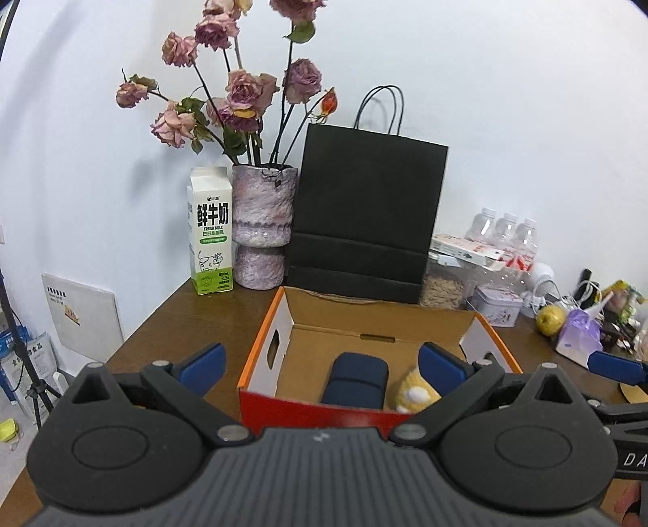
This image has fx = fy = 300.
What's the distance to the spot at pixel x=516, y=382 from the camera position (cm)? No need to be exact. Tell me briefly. About 8 centimetres.
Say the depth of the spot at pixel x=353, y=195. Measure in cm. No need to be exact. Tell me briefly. Maybe 52 centimetres.
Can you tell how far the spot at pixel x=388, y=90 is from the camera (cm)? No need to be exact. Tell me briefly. Somewhere near 54 centimetres.
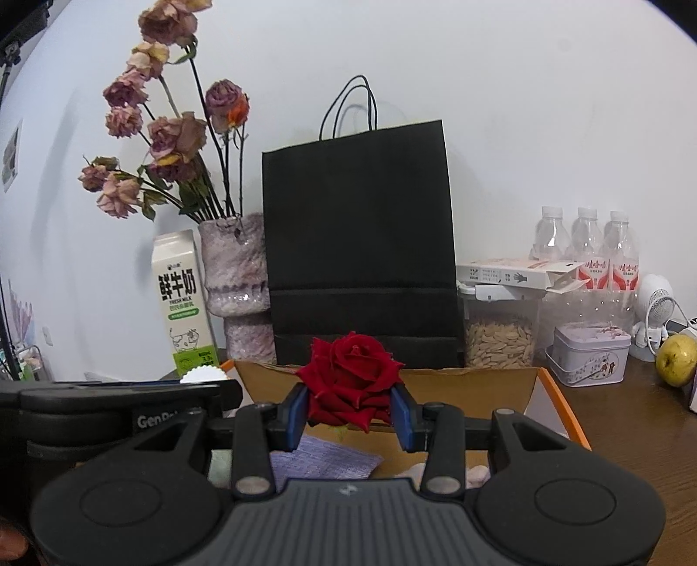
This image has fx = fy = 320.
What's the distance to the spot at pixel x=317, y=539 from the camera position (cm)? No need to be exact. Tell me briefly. About 4 centimetres.
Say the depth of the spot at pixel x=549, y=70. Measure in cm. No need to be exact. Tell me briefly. Maybe 33 centimetres.
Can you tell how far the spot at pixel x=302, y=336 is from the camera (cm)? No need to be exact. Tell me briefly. Somewhere near 45 centimetres.
